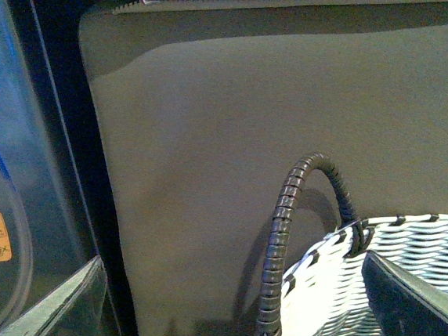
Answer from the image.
In the plane at right angles to the fingers, the tool must move to align with the woven basket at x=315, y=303 by 9 centimeters right and 14 centimeters down.
Along where the gripper points, the separation between its tips and the woven basket is 10 centimeters.
